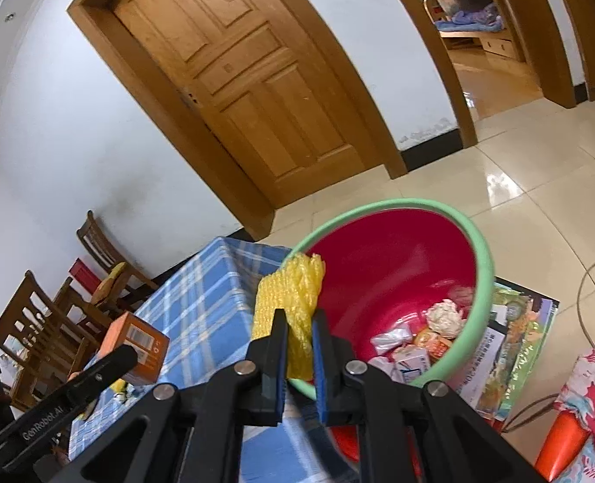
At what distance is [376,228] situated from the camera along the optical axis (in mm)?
335

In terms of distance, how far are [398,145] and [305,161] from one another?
1.868ft

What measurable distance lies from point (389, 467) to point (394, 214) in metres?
0.303

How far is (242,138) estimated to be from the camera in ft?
4.854

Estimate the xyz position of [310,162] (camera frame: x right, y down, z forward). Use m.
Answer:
(0.076, -0.472, 1.534)

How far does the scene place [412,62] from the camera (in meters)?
0.906

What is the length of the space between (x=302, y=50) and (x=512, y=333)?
1.399 meters

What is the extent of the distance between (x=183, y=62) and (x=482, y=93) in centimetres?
208.4

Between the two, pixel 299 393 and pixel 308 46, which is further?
pixel 308 46

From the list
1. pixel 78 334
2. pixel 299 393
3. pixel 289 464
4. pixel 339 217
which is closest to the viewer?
pixel 289 464

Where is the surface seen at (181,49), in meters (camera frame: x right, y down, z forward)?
(-0.655, -1.096, 1.114)

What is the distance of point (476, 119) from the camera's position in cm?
124.3

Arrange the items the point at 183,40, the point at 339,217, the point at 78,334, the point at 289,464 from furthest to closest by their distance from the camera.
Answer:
the point at 183,40 > the point at 78,334 > the point at 339,217 > the point at 289,464

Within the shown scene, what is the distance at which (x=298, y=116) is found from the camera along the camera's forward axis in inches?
53.24

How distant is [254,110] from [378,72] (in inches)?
28.16

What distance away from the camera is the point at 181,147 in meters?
1.269

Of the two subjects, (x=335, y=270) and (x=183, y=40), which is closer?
(x=335, y=270)

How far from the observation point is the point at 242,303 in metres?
0.312

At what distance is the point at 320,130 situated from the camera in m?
1.392

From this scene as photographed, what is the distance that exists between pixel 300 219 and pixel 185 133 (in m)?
0.811

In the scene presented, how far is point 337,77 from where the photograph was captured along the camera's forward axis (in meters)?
1.171

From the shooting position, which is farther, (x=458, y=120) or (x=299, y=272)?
(x=458, y=120)

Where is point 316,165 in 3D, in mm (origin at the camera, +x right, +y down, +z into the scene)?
(114, -453, 1534)
